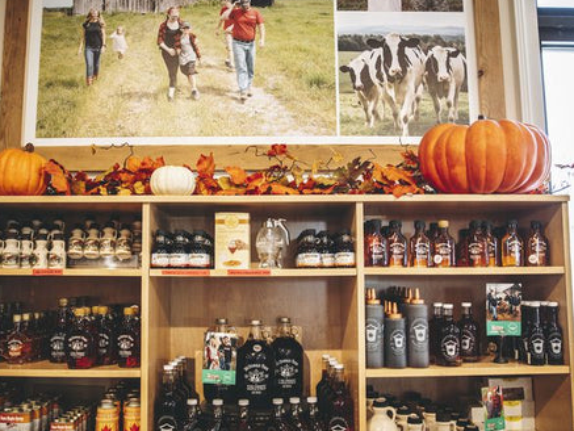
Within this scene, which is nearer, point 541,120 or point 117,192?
point 117,192

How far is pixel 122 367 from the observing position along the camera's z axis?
212 centimetres

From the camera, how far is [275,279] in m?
2.52

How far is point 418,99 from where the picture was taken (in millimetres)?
2802

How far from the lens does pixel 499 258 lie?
2.38 m

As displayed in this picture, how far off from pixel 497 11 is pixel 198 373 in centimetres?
261

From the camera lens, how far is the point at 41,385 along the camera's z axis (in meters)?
2.45

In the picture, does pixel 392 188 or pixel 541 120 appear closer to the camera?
pixel 392 188

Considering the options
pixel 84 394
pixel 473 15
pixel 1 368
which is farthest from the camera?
pixel 473 15

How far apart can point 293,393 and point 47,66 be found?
7.24 feet

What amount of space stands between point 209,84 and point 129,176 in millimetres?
793

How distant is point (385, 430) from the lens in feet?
6.94

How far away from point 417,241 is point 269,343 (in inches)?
33.0

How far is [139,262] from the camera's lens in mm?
2244

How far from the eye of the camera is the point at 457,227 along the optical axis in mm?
2634

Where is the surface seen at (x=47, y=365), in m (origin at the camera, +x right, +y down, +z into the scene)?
(-1.06, 0.67, 2.12)

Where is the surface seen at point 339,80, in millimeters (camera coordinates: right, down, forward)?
(288, -748, 2787)

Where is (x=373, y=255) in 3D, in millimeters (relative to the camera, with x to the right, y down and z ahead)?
(386, 180, 2251)

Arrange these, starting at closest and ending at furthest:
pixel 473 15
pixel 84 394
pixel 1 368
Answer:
pixel 1 368, pixel 84 394, pixel 473 15

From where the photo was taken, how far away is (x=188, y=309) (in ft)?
8.17

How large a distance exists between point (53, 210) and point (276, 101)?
1.31 m

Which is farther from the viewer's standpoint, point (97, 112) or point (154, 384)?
point (97, 112)

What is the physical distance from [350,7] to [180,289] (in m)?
1.83
